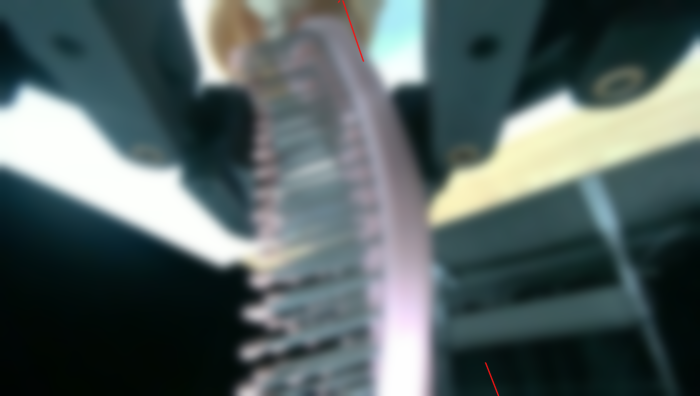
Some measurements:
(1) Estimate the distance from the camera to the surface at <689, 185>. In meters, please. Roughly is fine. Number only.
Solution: 1.22
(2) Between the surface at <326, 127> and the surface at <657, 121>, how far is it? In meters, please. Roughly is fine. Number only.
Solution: 0.31
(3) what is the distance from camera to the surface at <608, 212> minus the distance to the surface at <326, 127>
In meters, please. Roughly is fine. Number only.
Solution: 1.23
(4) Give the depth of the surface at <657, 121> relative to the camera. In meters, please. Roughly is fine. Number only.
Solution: 0.28
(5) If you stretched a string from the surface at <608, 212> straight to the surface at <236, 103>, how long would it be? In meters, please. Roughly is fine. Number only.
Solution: 1.57
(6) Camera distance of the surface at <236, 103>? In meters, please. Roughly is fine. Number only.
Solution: 0.09
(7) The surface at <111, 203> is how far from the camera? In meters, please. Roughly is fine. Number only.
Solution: 0.43
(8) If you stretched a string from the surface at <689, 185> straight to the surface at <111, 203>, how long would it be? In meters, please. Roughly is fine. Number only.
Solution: 1.65
